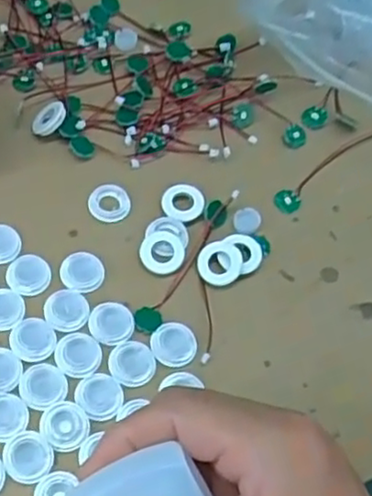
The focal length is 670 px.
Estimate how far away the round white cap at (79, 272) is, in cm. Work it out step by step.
Opposite edges: (59, 272), (105, 272)
Physical size ≈ 2.4 cm
Size in pixels = 105 - 59 = 46 px
Depth = focal length · physical size / size in pixels = 670 · 2.4 / 46 = 35.0 cm
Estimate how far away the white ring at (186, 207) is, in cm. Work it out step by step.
Opposite edges: (160, 203), (205, 203)
Physical size ≈ 2.4 cm
Size in pixels = 205 - 160 = 45 px
Depth = focal length · physical size / size in pixels = 670 · 2.4 / 45 = 35.7 cm
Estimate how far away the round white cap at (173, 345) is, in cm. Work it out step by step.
Opposite edges: (149, 344), (197, 344)
Physical size ≈ 2.4 cm
Size in pixels = 197 - 149 = 48 px
Depth = focal length · physical size / size in pixels = 670 · 2.4 / 48 = 33.5 cm
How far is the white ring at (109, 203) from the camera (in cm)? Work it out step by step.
Opposite edges: (87, 203), (131, 203)
Physical size ≈ 2.4 cm
Size in pixels = 131 - 87 = 44 px
Depth = focal length · physical size / size in pixels = 670 · 2.4 / 44 = 36.5 cm
